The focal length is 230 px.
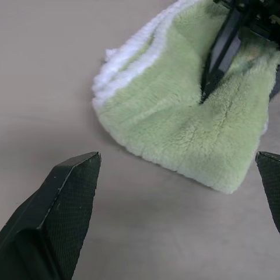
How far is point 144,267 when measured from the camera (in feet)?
0.431

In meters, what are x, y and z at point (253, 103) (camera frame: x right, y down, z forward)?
(0.080, -0.026, 0.156)

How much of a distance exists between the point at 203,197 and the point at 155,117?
0.062 meters

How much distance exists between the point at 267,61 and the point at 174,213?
129 mm

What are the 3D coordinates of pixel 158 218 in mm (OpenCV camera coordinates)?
(12, 50, 146)

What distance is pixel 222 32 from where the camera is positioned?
161mm

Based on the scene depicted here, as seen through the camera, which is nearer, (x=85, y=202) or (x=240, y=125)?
(x=85, y=202)

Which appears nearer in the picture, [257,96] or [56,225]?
[56,225]

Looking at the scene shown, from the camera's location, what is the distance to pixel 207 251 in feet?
0.455

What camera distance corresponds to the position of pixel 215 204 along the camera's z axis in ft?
0.489

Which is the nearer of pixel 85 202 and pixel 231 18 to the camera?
pixel 85 202

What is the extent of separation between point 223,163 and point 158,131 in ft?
0.154

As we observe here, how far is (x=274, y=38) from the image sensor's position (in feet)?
0.527

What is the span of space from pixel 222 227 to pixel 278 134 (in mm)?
93

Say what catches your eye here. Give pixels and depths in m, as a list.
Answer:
- towel [168,127]: 0.153 m

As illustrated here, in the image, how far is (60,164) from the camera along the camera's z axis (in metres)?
0.081

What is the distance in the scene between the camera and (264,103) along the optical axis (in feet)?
0.523

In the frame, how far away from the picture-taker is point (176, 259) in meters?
0.137
